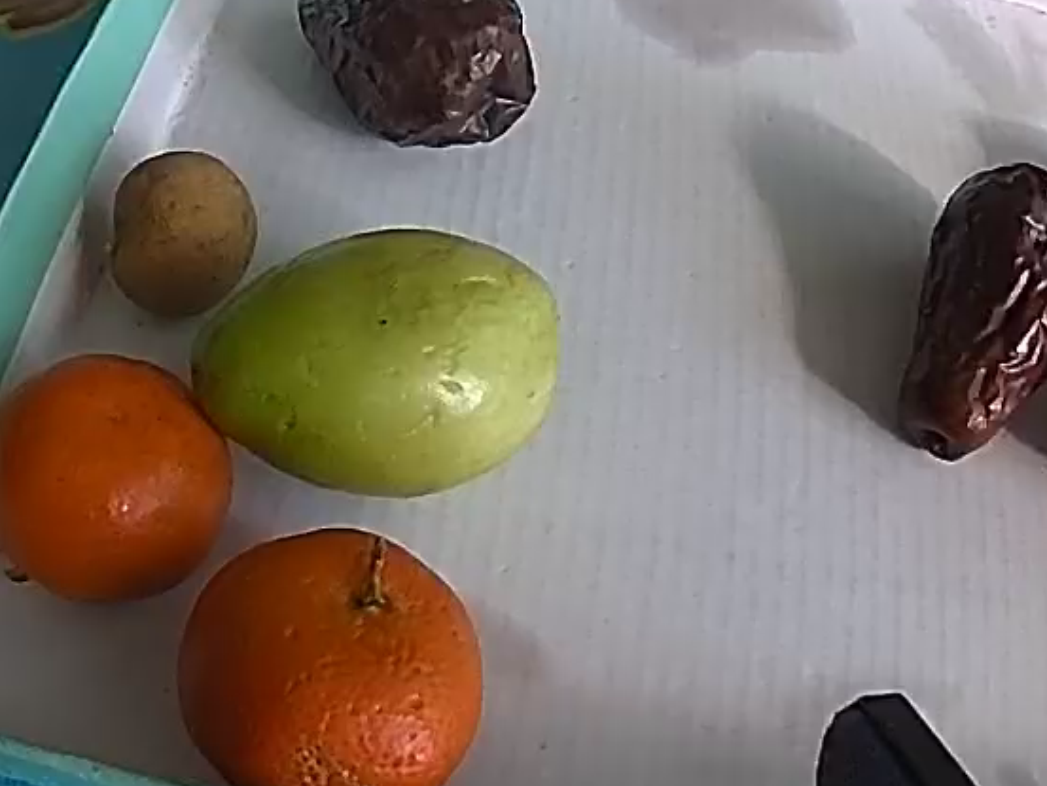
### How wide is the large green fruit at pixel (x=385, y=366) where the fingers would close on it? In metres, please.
I'd estimate 0.05 metres.

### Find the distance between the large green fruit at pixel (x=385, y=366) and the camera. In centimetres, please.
16 centimetres or so.

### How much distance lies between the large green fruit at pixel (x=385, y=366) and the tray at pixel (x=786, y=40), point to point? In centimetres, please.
Close to 15 centimetres.

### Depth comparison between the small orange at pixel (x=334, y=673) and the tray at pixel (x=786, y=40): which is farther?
Farther: the tray

